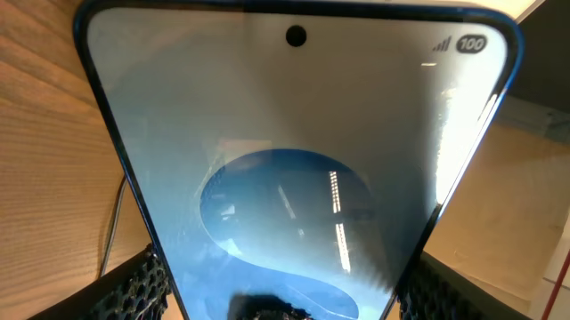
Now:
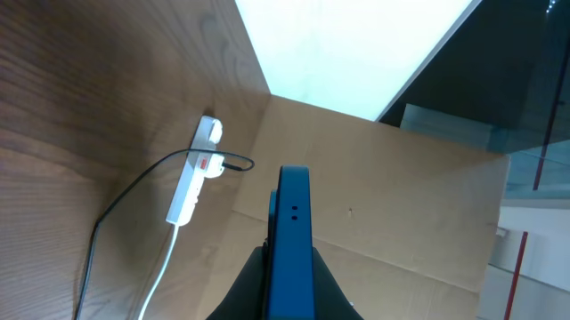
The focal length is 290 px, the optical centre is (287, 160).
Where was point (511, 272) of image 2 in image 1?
[554, 282]
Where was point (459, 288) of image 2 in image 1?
[506, 293]
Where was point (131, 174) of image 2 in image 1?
hidden
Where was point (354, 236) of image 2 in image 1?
hidden
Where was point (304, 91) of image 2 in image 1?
hidden
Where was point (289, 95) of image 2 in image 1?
hidden
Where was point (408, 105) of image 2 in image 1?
hidden
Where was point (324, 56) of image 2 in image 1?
hidden
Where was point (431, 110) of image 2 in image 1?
hidden
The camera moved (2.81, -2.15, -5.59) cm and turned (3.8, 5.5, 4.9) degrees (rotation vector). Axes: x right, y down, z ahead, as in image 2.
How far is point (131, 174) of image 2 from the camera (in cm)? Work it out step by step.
Same point in image 1: hidden, so can't triangulate
Depth by eye ≈ 38.2 cm
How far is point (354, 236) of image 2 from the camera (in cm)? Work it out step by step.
Same point in image 1: hidden, so can't triangulate
Depth by eye ≈ 86.8 cm
